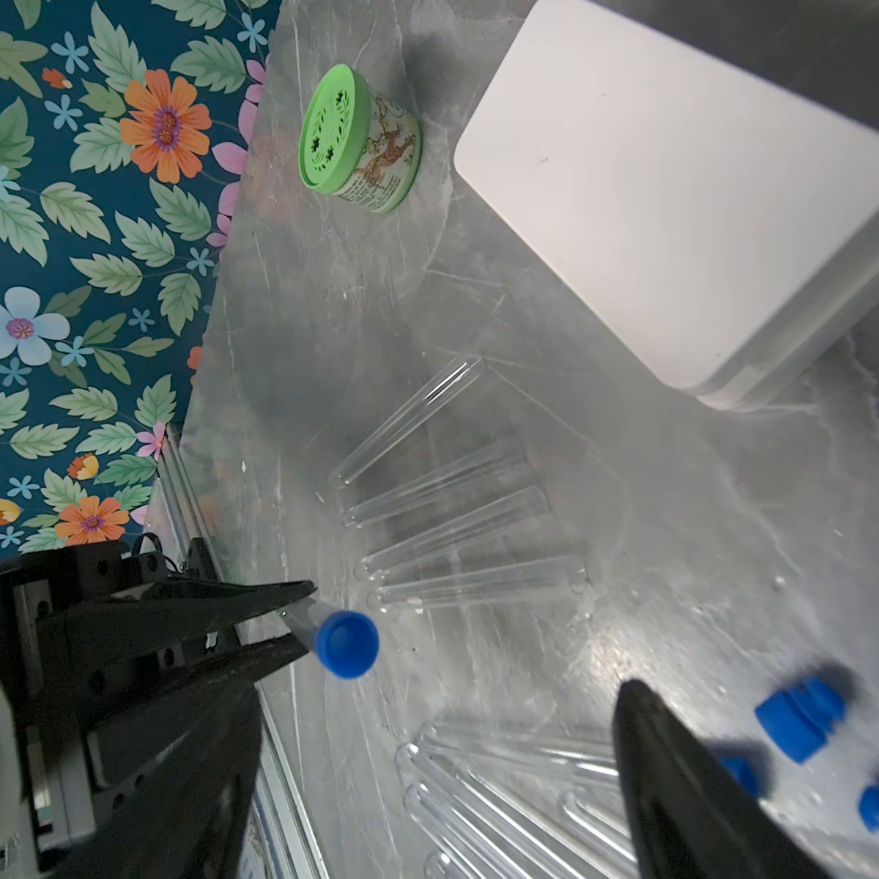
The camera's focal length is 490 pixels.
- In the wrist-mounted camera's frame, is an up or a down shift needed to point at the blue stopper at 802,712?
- Down
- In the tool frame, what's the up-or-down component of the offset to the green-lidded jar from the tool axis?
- Up: 10.0cm
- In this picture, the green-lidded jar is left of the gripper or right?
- Left
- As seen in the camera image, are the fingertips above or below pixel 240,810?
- Above
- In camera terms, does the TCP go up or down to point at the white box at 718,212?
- Up
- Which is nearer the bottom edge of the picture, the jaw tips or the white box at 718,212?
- The jaw tips
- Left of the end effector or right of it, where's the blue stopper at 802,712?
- Right
